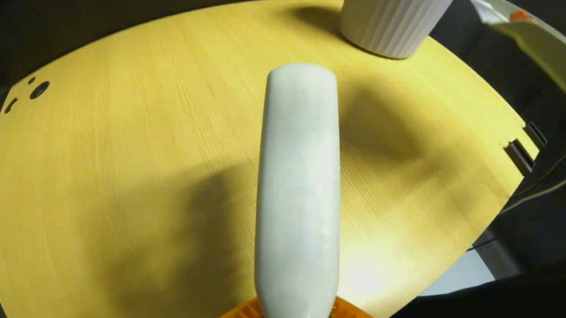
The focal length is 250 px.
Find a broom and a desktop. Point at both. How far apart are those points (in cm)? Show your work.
Broom: pixel (298, 209), depth ≈ 10.6 cm
Desktop: pixel (123, 209), depth ≈ 21.8 cm
Offset across the image ≈ 18.1 cm
Depth offset = 21.8 − 10.6 = 11.2 cm
Distance = √(offset across the image² + depth offset²) = √(18.1² + 11.2²) = 21.3 cm
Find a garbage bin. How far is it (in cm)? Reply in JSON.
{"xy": [396, 3], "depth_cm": 29.1}
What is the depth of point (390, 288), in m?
0.224
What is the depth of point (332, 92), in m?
0.132
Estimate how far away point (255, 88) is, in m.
0.319
